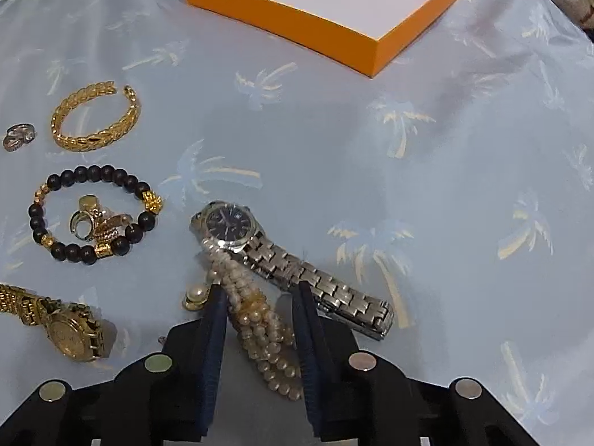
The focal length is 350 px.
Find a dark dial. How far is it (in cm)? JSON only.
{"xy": [229, 224], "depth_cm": 14.8}
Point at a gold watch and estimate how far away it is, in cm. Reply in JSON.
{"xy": [70, 326], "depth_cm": 10.9}
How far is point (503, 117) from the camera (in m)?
0.193
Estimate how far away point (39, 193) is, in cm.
15.8
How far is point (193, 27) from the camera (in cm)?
26.2
